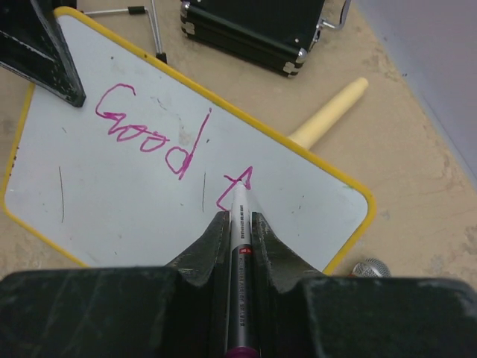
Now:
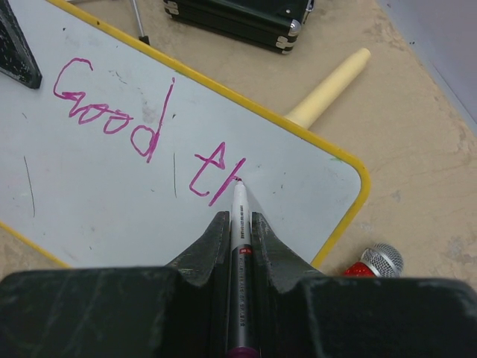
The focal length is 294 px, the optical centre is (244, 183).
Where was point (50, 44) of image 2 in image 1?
[96, 66]
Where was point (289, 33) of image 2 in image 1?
[296, 60]
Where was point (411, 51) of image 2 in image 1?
[404, 83]
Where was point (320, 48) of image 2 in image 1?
[323, 75]
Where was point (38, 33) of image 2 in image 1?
[86, 56]
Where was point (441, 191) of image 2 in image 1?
[426, 212]
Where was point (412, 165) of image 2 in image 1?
[401, 188]
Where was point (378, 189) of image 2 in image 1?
hidden
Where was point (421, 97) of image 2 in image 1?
[411, 125]
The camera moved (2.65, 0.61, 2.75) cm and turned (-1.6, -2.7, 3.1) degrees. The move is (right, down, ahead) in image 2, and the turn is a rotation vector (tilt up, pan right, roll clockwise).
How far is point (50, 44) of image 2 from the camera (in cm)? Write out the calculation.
Match in image 1: (96, 66)
Lens distortion: small
With the camera's turn undone = (96, 66) rotated by (1.6, 2.7, -3.1) degrees = (105, 67)
Parallax in x = 105 - 50 = 55 px
Pixels from centre = 105 - 244 = -139 px
Depth = (focal length × move right - pixels from centre × move ahead) / parallax = (294 × 2.65 - (-139) × 2.75) / 55 = (779.1 - (-382.25)) / 55 = 1161.35 / 55 = 21.1 cm
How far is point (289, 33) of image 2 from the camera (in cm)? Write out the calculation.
Match in image 1: (296, 60)
Lens distortion: small
With the camera's turn undone = (296, 60) rotated by (1.6, 2.7, -3.1) degrees = (304, 46)
Parallax in x = 304 - 289 = 15 px
Pixels from centre = 304 - 244 = 60 px
Depth = (focal length × move right - pixels from centre × move ahead) / parallax = (294 × 2.65 - 60 × 2.75) / 15 = (779.1 - 165) / 15 = 614.1 / 15 = 40.9 cm
